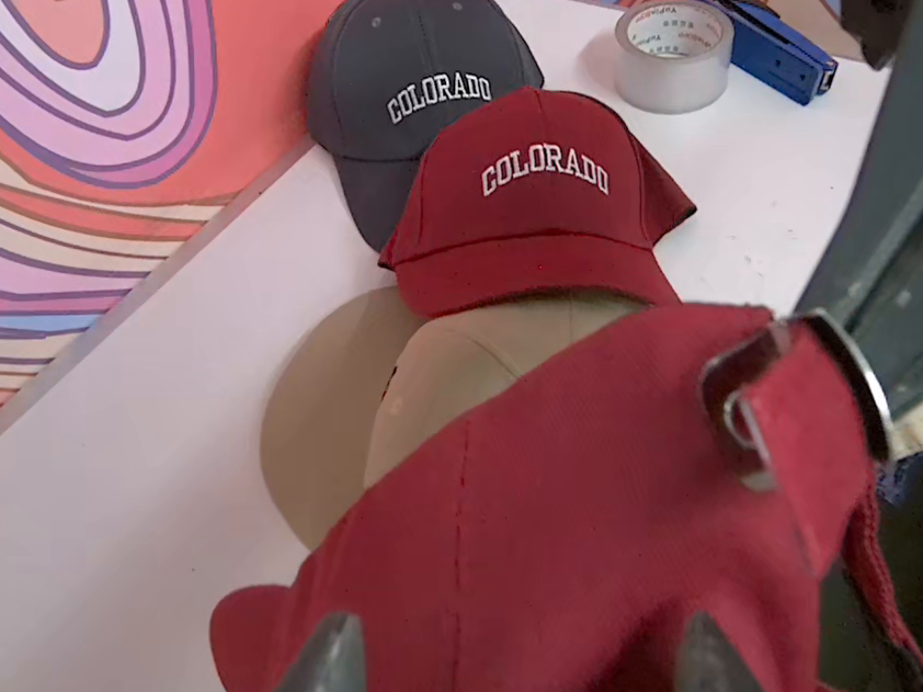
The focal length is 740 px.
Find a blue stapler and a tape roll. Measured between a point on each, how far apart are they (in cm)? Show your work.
Blue stapler: at (777, 47), depth ≈ 61.9 cm
Tape roll: at (673, 55), depth ≈ 63.3 cm
Offset across the image ≈ 8.4 cm
Depth offset = 63.3 - 61.9 = 1.4 cm
Straight-line distance = sqrt(offset across the image^2 + depth offset^2) = sqrt(8.4^2 + 1.4^2) = 8.5 cm
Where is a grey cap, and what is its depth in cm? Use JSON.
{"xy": [412, 80], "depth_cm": 54.0}
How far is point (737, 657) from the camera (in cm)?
8.2
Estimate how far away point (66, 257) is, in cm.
50.5
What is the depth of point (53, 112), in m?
0.474
